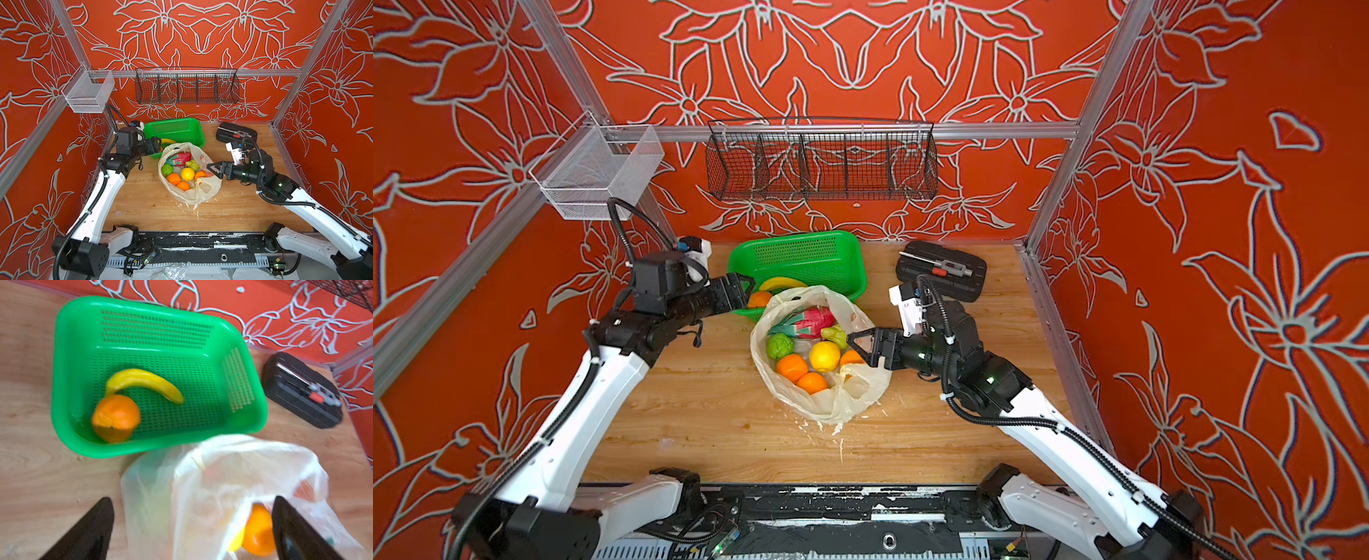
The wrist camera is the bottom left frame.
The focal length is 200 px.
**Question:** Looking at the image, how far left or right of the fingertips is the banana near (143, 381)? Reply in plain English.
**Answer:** 91 millimetres left to line up with the banana near (143, 381).

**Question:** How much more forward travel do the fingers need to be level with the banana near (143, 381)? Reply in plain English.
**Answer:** The banana near (143, 381): 302 millimetres.

